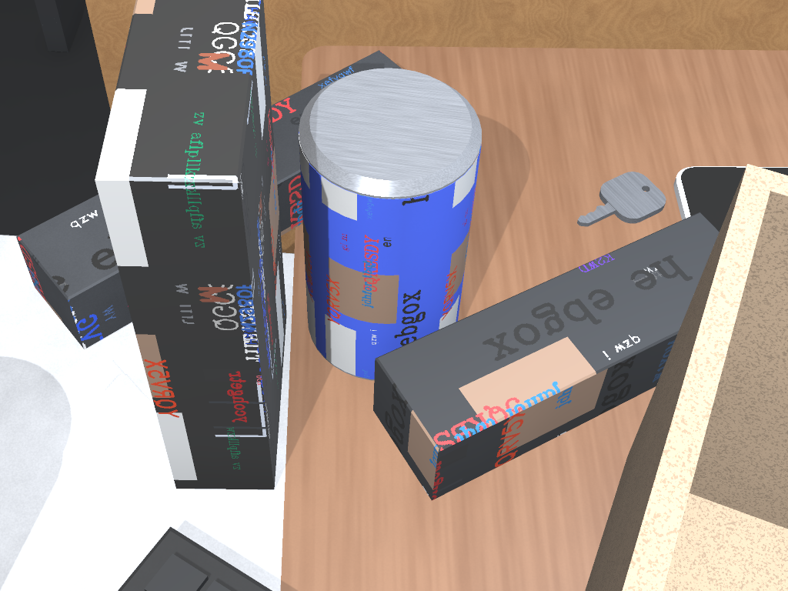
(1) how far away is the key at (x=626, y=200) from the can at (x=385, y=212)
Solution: 194 mm
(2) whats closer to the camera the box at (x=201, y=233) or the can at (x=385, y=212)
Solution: The box
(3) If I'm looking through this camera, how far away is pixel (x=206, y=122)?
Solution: 306 mm
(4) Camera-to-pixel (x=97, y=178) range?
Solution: 292 mm
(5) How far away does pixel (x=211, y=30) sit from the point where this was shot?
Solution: 331 mm
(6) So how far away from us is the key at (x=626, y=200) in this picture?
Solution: 530 mm
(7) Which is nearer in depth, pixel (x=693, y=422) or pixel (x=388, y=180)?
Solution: Pixel (x=693, y=422)
